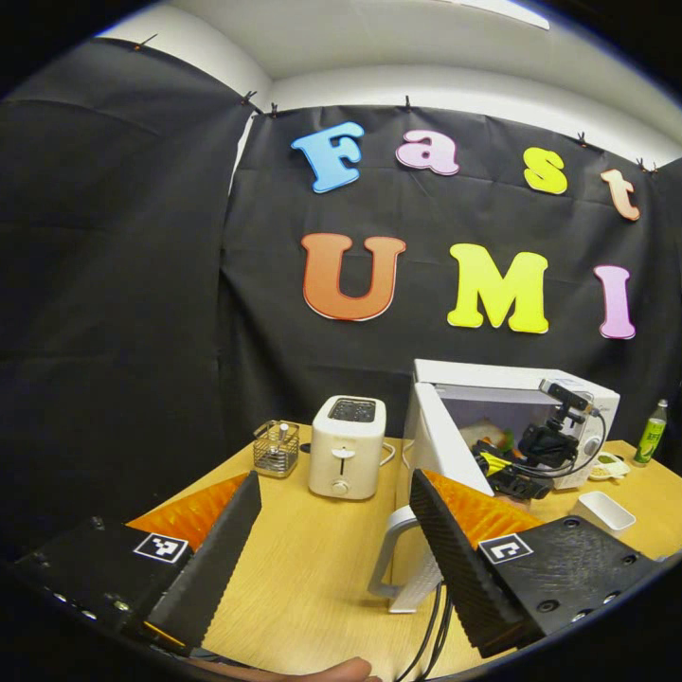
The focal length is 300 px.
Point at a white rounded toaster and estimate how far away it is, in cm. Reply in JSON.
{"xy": [349, 422], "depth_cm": 50.3}
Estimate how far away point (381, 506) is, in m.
0.466
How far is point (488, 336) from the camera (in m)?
0.872
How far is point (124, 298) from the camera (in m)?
0.644
